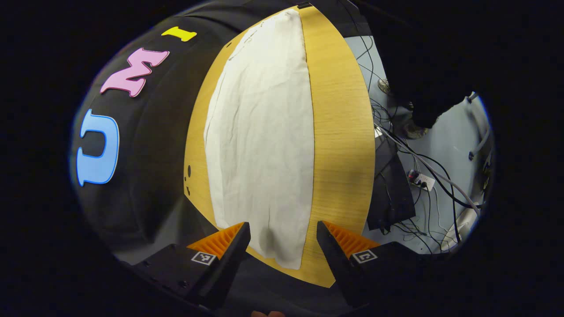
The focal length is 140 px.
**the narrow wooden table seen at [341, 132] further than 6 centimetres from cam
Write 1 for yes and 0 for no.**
1

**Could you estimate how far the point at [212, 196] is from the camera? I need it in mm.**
304 millimetres

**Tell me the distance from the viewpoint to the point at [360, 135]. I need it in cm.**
12.8 centimetres

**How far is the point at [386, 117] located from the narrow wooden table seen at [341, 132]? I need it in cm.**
93.3 centimetres

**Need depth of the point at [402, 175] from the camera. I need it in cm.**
38.9 centimetres

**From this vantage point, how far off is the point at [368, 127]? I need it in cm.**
12.3 centimetres

